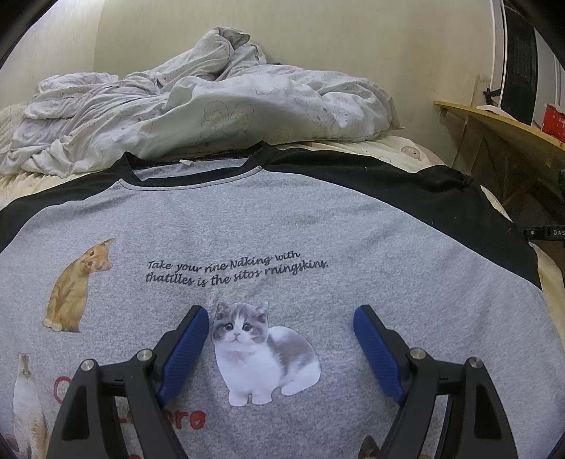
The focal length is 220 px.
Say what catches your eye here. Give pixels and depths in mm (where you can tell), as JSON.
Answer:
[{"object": "wooden shelf", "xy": [504, 130]}, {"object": "crumpled white duvet", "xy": [193, 112], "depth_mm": 224}, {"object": "grey T-shirt", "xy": [280, 224], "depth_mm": 152}]

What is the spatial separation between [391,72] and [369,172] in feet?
2.416

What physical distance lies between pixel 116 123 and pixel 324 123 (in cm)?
32.1

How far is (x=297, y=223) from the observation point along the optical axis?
15.5 centimetres

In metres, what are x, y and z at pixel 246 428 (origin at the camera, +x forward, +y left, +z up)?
(0.059, 0.014, -0.074)

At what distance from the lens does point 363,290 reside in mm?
114

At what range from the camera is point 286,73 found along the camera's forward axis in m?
0.503

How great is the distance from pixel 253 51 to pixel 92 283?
31.85 inches

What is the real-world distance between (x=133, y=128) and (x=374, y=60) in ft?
2.708

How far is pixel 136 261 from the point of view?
0.375 ft

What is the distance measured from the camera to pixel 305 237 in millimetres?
144

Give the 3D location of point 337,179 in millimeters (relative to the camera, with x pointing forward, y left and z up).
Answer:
(211, -53, 49)

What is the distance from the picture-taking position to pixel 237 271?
118 mm

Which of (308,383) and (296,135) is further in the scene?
(296,135)

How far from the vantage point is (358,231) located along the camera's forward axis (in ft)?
0.499

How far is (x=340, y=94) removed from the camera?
412 millimetres

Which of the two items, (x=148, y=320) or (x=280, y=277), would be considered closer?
(x=148, y=320)

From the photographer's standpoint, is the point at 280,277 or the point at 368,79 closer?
the point at 280,277
